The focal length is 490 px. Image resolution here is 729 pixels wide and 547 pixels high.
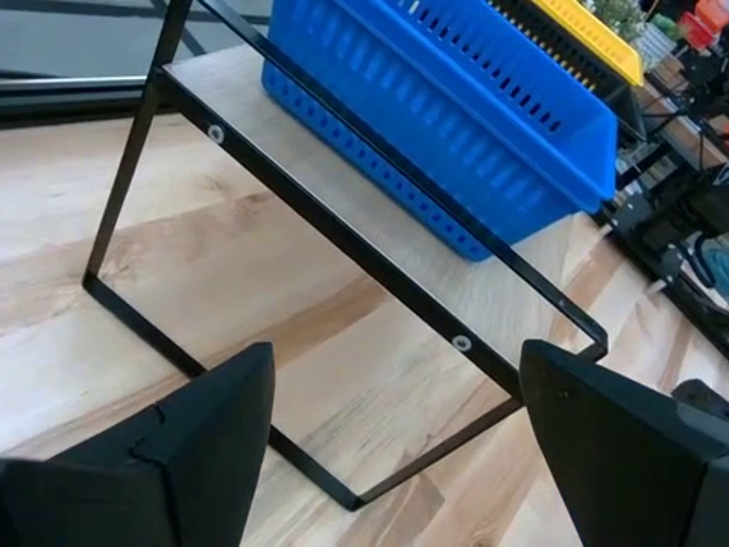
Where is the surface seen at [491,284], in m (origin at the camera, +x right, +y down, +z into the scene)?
(0.057, 0.005, 0.222)

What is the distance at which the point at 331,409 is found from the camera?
12.42 inches

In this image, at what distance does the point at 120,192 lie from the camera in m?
0.235

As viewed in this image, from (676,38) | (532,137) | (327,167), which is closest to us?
(532,137)

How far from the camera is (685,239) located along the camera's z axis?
2.310 ft

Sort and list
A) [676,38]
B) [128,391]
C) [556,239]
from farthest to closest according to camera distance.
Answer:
[676,38] → [556,239] → [128,391]

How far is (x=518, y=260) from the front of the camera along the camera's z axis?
0.595 feet

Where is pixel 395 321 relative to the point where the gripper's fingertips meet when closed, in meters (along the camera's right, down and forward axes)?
(0.017, 0.018, 0.284)

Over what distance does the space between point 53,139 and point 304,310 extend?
0.204 metres

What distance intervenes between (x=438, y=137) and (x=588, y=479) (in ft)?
0.471

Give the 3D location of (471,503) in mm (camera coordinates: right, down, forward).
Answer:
(72, 155, 329)

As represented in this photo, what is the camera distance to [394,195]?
0.220 m

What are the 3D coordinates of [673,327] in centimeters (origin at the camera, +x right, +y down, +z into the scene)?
(41.9, 7.3, 67.2)

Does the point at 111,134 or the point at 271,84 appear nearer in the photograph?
the point at 271,84

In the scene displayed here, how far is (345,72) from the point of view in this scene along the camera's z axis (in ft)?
0.654

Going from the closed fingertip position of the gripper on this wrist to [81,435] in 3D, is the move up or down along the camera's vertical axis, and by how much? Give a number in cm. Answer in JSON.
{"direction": "down", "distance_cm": 5.8}

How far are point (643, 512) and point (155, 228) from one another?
319mm

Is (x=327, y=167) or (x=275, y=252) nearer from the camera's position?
(x=327, y=167)

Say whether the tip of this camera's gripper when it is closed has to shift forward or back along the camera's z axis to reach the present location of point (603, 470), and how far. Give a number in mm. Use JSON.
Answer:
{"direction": "back", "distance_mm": 32}

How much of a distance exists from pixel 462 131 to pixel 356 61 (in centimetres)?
5.1

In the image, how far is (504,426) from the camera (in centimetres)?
39.0

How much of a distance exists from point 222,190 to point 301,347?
0.458 ft

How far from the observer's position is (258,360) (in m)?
0.094

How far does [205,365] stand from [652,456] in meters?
0.259

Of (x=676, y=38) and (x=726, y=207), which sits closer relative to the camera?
(x=726, y=207)

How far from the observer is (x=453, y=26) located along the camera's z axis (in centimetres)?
28.2

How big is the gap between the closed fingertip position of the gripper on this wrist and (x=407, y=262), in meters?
0.096
